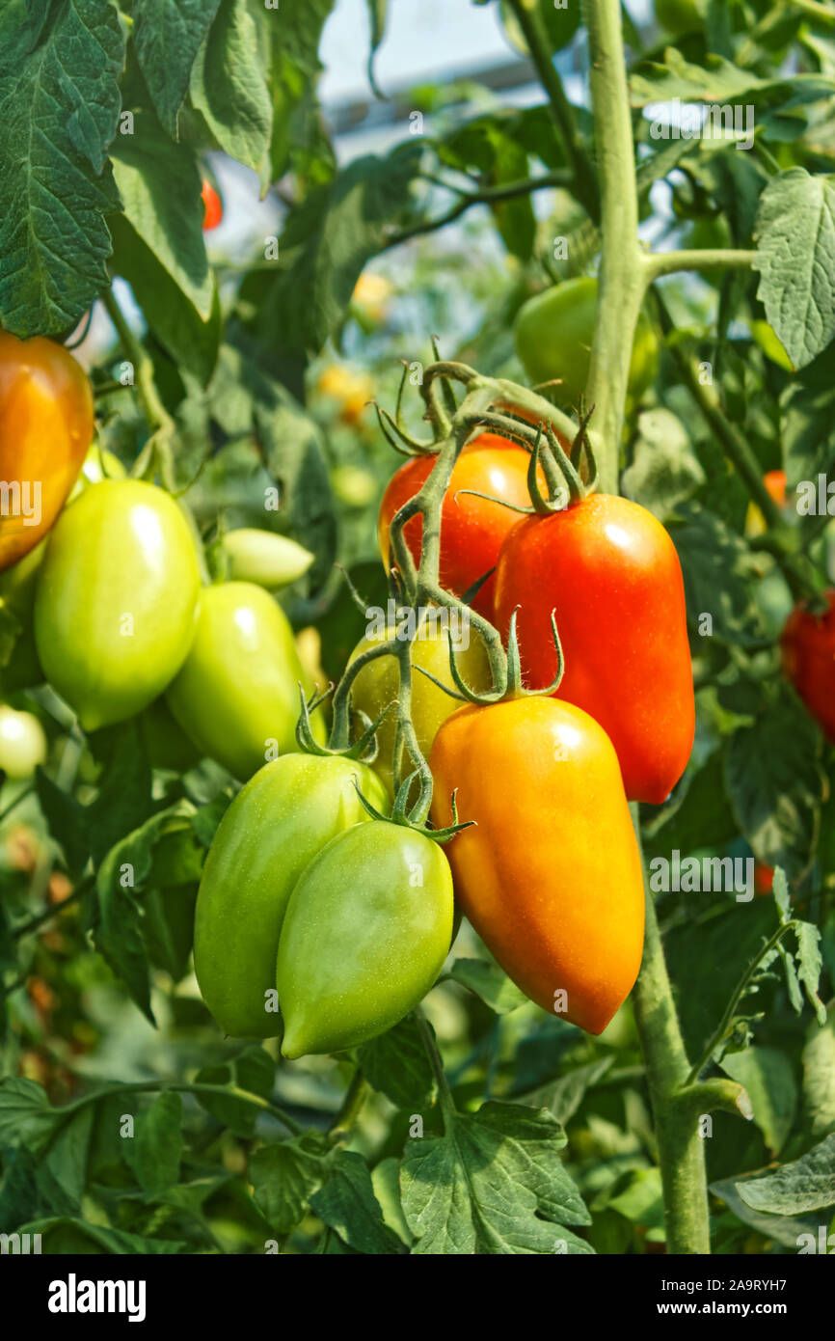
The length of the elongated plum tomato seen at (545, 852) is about 7.8 centimetres.
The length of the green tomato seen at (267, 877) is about 6.4 centimetres.
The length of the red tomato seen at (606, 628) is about 7.2 centimetres.
